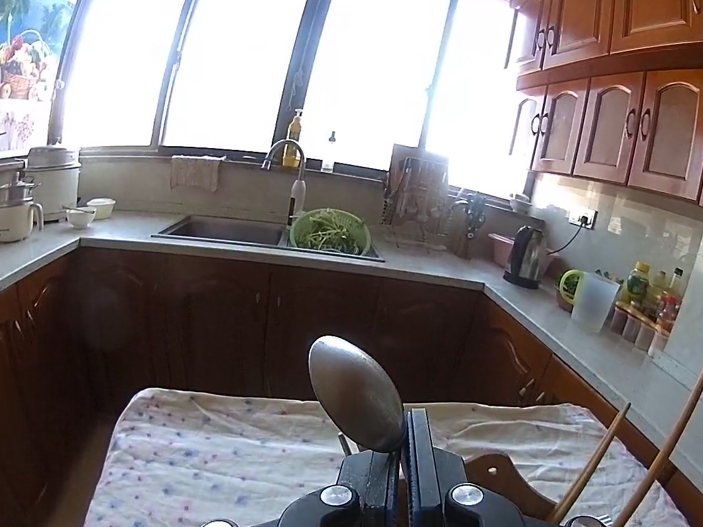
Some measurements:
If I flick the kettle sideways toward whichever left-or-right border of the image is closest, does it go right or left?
right
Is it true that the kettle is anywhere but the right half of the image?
no
